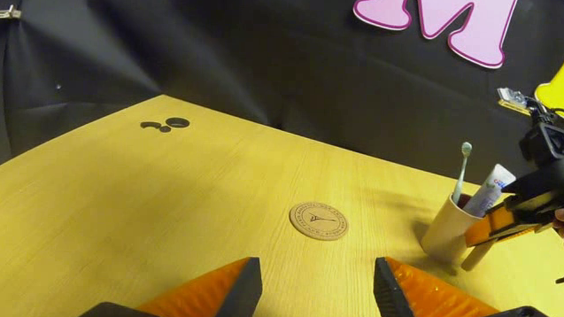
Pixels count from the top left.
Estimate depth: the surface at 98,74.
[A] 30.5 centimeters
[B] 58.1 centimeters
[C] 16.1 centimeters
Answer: B
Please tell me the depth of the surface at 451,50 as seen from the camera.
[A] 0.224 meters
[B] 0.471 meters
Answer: B
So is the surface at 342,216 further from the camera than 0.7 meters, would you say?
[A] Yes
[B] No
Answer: B
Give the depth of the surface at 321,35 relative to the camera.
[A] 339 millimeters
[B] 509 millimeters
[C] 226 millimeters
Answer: B
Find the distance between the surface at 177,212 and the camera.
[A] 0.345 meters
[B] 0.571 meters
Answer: A
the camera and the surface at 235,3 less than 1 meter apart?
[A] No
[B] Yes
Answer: B
